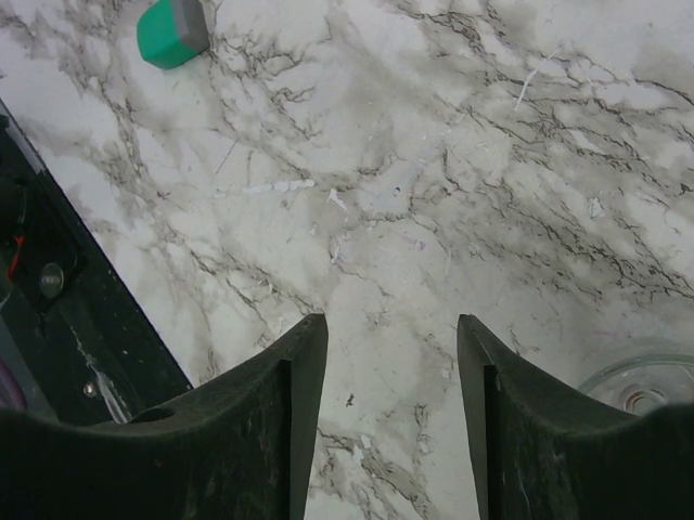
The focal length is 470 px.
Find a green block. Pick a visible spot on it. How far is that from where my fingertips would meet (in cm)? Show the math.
Where the fingertips would meet: at (393, 322), depth ≈ 14.9 cm
Green block: at (172, 37), depth ≈ 34.1 cm
Ahead = object depth − fingertip depth = 34.1 − 14.9 = 19.2 cm
Right of the fingertips ≈ -16.9 cm
Down from the fingertips ≈ -18.4 cm
Distance = √(ahead² + right² + down²) = √(19.2² + (-16.9)² + (-18.4)²) = 31.5 cm
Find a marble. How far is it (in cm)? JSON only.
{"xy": [412, 161], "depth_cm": 29.0}
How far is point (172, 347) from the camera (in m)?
0.351
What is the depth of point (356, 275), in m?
0.299
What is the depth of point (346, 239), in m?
0.303
